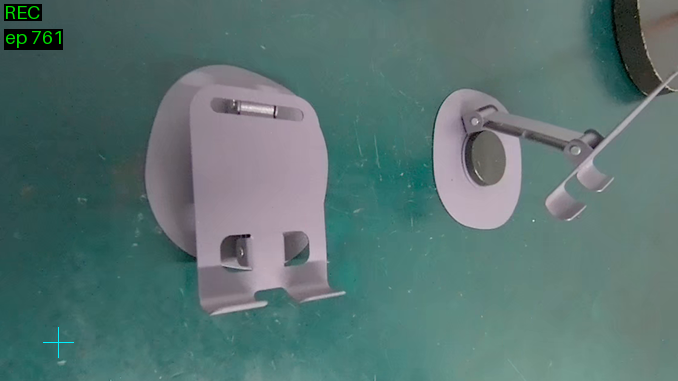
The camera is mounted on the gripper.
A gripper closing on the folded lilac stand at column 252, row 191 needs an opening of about 77 mm.
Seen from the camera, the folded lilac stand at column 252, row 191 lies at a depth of 167 mm.
